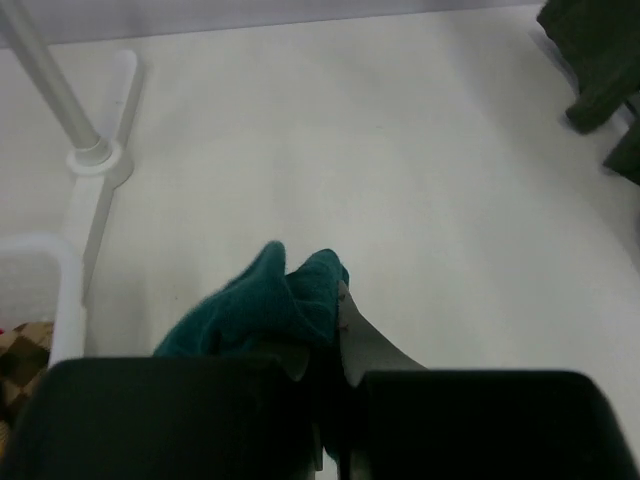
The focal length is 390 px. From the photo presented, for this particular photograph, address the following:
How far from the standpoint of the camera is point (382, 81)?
516 millimetres

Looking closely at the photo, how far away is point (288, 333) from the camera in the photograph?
94 mm

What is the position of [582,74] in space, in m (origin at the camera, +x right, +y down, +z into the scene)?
(0.322, -0.208, 0.483)

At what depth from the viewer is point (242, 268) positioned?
14.39 inches

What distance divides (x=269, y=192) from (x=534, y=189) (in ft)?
0.931

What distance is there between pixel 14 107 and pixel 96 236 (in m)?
0.257

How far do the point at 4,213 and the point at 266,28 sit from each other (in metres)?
0.421

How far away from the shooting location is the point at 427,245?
0.380m

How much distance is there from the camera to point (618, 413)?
0.300 metres

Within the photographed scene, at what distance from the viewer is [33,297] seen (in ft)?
0.924

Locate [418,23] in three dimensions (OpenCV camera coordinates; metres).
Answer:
(0.143, -0.332, 0.593)

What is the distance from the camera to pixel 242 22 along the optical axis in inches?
23.24

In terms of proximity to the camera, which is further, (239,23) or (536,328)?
(239,23)

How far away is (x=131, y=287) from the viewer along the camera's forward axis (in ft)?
1.159

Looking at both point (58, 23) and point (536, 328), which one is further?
point (58, 23)

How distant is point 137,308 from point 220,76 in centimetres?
33.1

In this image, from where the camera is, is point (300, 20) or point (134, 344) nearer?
point (134, 344)

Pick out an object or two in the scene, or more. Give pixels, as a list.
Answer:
- dark teal sock (275, 305)
